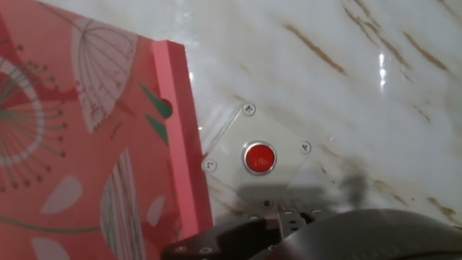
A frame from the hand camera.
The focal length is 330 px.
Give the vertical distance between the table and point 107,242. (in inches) 4.9in
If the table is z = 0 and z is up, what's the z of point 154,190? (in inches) 2.4in
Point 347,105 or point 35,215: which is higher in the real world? Point 35,215
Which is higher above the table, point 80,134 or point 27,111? Point 27,111
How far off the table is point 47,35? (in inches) 5.5in
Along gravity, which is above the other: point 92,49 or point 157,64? Point 92,49
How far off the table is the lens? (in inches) 14.3in
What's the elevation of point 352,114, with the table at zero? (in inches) 0.0in
